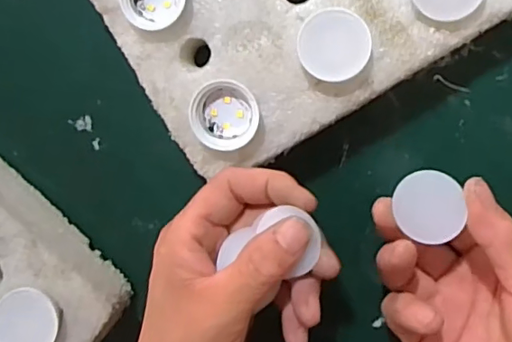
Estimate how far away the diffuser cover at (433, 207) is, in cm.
24.1
